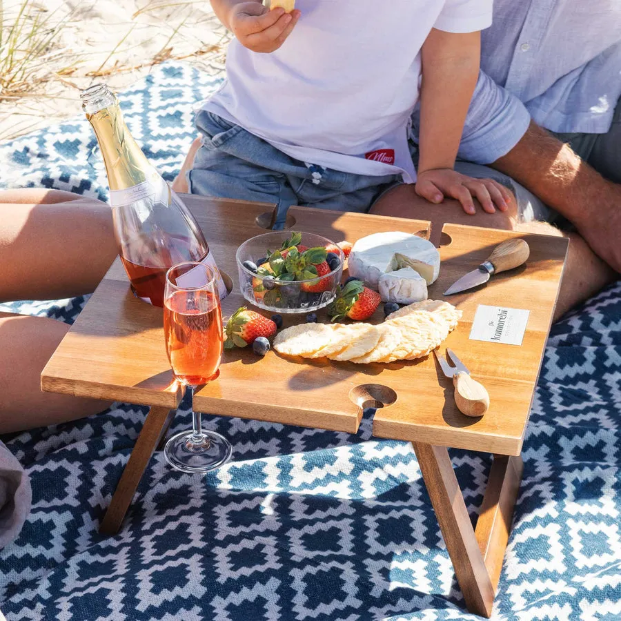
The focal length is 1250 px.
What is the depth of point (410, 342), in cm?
127.4
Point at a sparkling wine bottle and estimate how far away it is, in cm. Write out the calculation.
Location: (142, 204)
Endpoints: (92, 86), (221, 297)
Apparent size = sqrt((221 - 92)^2 + (297 - 86)^2) = 247 px
True size ≈ 26.3 cm
Depth = focal length * true size / apparent size = 1250 * 26.3 / 247 = 133.1 cm
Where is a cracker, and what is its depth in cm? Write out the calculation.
Location: (433, 308)
Endpoints: (391, 312), (461, 313)
Apparent size = sqrt((461 - 391)^2 + (313 - 312)^2) = 70 px
True size ≈ 7.5 cm
Depth = focal length * true size / apparent size = 1250 * 7.5 / 70 = 133.9 cm
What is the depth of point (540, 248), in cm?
149.4
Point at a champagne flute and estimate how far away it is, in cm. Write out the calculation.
Location: (193, 358)
Endpoints: (189, 263), (201, 472)
Apparent size = sqrt((201 - 189)^2 + (472 - 263)^2) = 209 px
True size ≈ 20.3 cm
Depth = focal length * true size / apparent size = 1250 * 20.3 / 209 = 121.4 cm
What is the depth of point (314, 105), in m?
1.749
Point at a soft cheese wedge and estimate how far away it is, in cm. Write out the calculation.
Location: (392, 257)
Endpoints: (348, 259), (439, 255)
Apparent size = sqrt((439 - 348)^2 + (259 - 255)^2) = 91 px
True size ≈ 10.2 cm
Depth = focal length * true size / apparent size = 1250 * 10.2 / 91 = 140.1 cm
